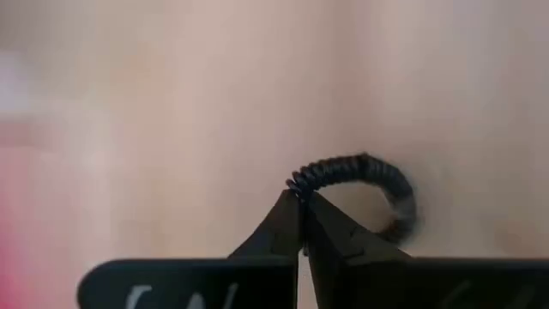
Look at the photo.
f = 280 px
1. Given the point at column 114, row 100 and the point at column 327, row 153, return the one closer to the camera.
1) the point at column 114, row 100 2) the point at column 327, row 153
2
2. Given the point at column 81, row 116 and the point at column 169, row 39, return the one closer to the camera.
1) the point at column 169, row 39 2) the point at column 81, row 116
1
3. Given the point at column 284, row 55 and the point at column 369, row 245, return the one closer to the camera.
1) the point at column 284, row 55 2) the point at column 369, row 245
2
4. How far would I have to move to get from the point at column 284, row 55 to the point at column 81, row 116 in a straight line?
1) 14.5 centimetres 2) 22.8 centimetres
1
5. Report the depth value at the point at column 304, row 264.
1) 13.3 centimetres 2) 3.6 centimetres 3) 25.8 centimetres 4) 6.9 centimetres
1
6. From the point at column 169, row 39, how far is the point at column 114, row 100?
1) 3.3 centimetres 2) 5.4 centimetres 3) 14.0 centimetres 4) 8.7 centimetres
2
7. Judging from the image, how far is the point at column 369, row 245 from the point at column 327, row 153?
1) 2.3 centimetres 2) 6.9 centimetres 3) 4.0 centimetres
2
